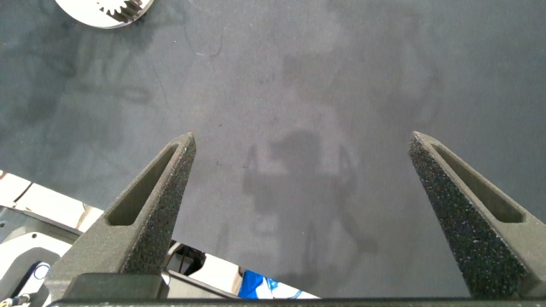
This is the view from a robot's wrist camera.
Where along the depth axis is pixel column 310, row 260, counting from the camera?
=> 13.4 inches, roughly.
What distance is there between pixel column 310, row 260 and pixel column 436, row 83?
=> About 10.1 inches apart.
What's the distance from my viewpoint to pixel column 397, row 118?
=> Pixel column 397, row 118 sits about 12.5 inches away.
Range to pixel column 341, row 217?
=> 13.1 inches.
